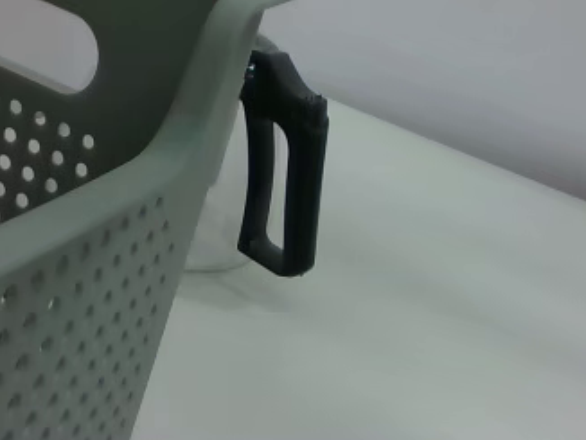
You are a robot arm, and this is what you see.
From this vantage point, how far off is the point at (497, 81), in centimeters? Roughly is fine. About 91 centimeters
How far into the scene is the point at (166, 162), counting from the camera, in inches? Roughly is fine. About 10 inches
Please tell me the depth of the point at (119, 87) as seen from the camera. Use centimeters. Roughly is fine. About 35 centimeters
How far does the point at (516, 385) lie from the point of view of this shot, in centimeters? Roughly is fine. About 56 centimeters
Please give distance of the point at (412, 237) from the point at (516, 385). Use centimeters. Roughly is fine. About 17 centimeters
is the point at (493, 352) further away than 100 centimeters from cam No
